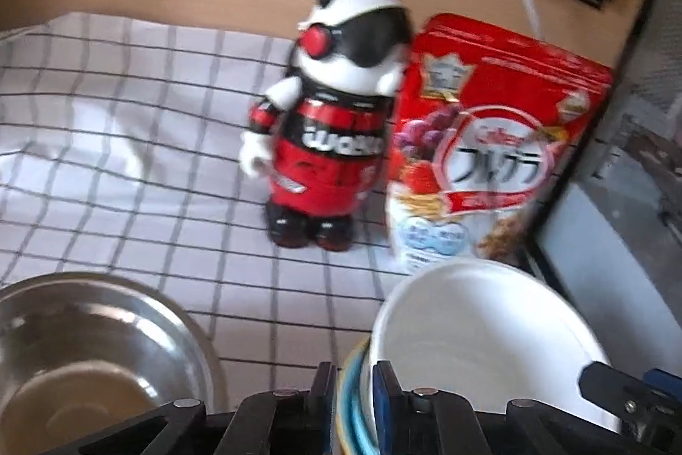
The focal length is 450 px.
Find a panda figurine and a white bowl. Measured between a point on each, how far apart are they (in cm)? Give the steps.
Panda figurine: pixel (324, 122), depth ≈ 34.3 cm
White bowl: pixel (482, 345), depth ≈ 28.4 cm
Offset across the image ≈ 19.5 cm
Depth offset = 34.3 - 28.4 = 5.9 cm
Distance = √(offset across the image² + depth offset²) = √(19.5² + 5.9²) = 20.4 cm
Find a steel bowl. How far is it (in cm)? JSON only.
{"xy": [60, 366], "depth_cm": 23.9}
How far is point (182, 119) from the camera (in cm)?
41.7
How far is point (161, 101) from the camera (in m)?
0.409
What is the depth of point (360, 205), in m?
0.409
